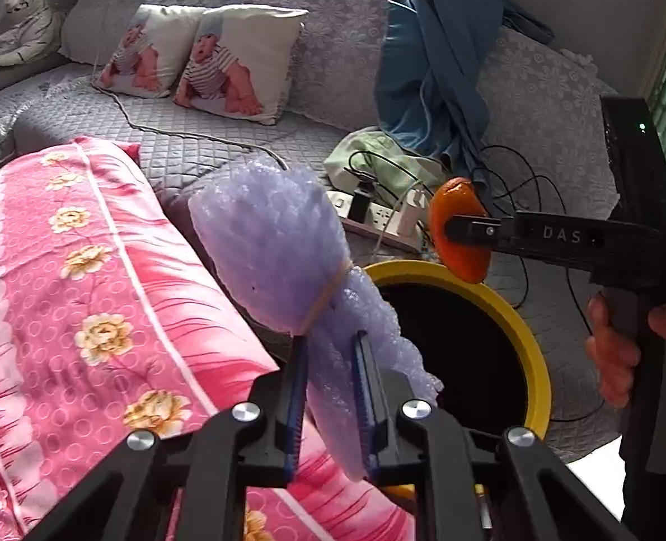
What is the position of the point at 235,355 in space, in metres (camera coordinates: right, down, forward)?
(-0.079, 0.069, 0.266)

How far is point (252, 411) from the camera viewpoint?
0.077m

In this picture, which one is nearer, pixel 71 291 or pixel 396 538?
pixel 396 538

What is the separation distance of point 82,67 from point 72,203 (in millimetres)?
1614

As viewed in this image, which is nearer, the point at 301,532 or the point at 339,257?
the point at 339,257

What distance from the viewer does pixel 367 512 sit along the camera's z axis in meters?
0.192

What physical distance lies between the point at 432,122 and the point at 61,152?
77.7cm

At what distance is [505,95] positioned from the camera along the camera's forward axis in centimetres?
78.5

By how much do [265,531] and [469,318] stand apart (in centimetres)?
34.5

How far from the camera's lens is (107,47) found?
1.134m

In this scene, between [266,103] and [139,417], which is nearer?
[139,417]

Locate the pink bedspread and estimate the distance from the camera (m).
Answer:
(48, 301), 0.228 m

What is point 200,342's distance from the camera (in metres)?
0.255

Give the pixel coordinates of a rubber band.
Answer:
[328,290]

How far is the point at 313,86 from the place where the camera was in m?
0.961

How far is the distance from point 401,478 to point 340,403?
0.179 feet

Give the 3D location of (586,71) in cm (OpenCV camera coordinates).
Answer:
(76.8, -59.2, 69.3)

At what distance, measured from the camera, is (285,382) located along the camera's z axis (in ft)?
0.298

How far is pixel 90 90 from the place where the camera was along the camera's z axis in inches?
36.94
